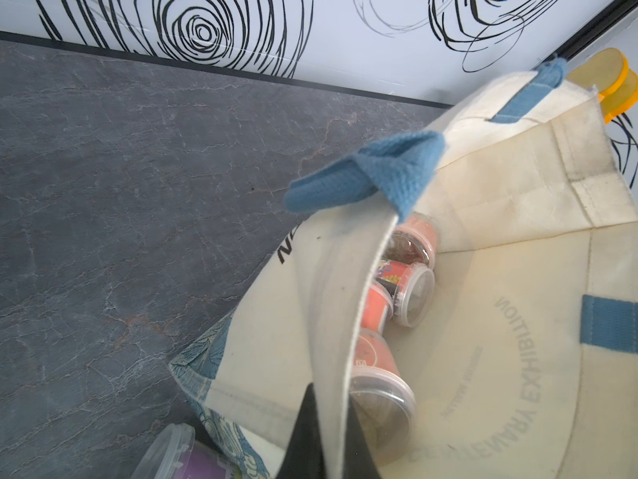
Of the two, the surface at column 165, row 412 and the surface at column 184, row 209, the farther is the surface at column 184, row 209.
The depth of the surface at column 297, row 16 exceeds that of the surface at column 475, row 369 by 14.3 cm.
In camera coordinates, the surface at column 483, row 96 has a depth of 14.3 cm.
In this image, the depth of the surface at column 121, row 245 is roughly 25.6 cm.
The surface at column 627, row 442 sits 16.5 cm from the camera.
